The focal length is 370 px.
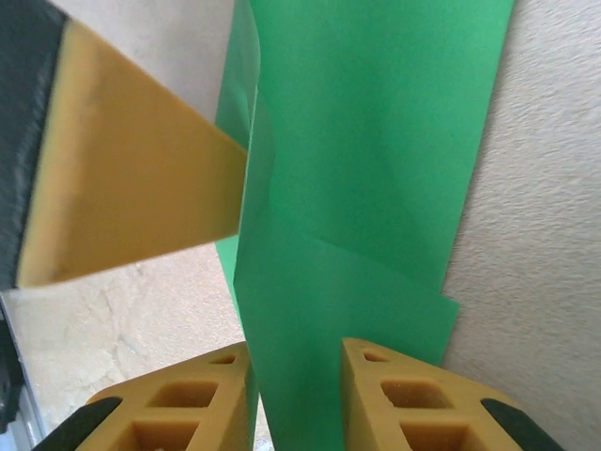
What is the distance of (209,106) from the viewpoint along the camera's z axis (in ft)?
0.47

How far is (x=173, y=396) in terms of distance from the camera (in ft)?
0.24

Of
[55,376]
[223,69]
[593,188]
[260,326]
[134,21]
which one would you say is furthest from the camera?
[55,376]

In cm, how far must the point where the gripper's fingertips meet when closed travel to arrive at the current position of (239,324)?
4.3

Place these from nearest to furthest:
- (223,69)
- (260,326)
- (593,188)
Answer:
(593,188), (260,326), (223,69)

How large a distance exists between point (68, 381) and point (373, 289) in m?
0.25

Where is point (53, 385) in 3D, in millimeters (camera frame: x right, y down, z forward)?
(-176, 117, 265)

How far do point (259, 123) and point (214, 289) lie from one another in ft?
0.22

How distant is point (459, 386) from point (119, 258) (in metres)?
0.06

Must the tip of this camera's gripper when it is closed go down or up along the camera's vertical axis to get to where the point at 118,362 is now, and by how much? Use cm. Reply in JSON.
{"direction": "down", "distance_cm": 4.0}

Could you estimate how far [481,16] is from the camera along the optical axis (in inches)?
3.09

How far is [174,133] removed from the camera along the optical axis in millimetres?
60

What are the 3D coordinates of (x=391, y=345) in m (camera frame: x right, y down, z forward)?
(0.023, 0.030, 0.091)

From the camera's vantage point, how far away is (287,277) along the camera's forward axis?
0.10 m

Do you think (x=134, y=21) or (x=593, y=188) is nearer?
(x=593, y=188)

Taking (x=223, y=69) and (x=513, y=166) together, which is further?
(x=223, y=69)

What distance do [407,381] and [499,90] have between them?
62 mm

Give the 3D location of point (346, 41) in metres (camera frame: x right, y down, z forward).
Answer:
(0.013, -0.049, 0.099)

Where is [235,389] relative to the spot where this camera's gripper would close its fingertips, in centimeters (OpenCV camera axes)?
(-1.2, -0.4, -2.6)

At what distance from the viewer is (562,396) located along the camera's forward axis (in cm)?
6.9

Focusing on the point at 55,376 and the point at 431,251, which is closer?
the point at 431,251

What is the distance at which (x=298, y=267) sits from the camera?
100 millimetres

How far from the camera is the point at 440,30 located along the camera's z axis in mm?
83

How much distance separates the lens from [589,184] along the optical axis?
0.221 feet

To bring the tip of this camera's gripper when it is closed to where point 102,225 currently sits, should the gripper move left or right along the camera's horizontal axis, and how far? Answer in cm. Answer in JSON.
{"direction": "left", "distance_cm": 2.8}

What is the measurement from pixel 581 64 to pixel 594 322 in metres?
0.05

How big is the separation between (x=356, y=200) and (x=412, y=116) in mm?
25
